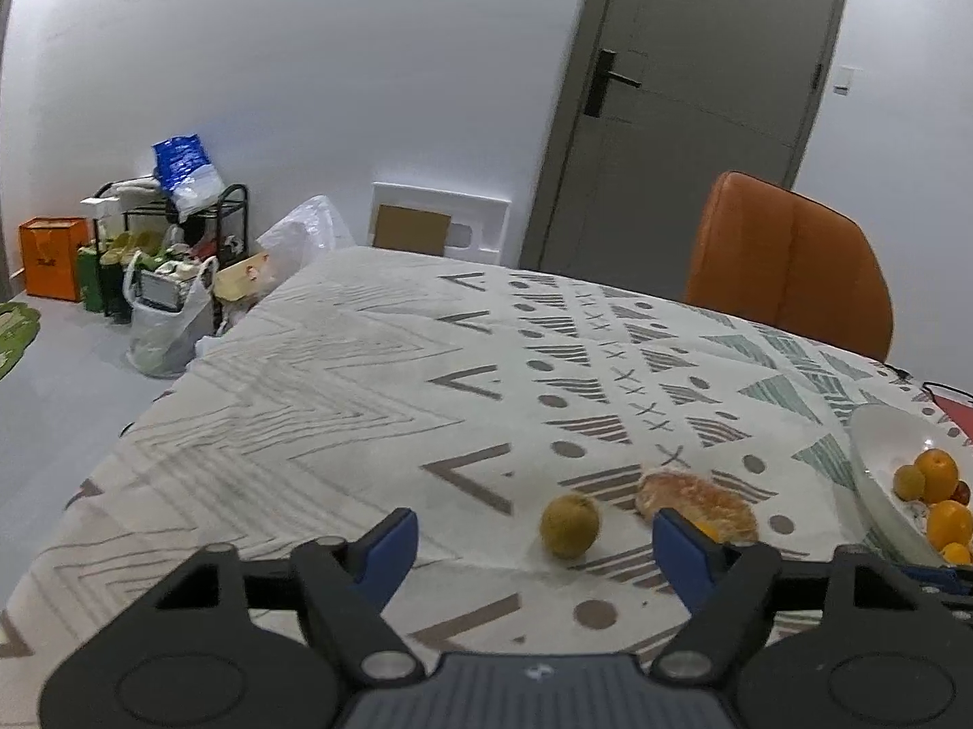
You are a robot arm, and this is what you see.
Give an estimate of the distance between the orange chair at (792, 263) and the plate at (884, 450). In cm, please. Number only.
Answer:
55.8
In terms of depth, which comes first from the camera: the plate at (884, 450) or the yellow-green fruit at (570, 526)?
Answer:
yellow-green fruit
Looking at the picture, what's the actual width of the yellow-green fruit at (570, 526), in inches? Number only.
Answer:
1.0
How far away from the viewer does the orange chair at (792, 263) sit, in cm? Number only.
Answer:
78.7
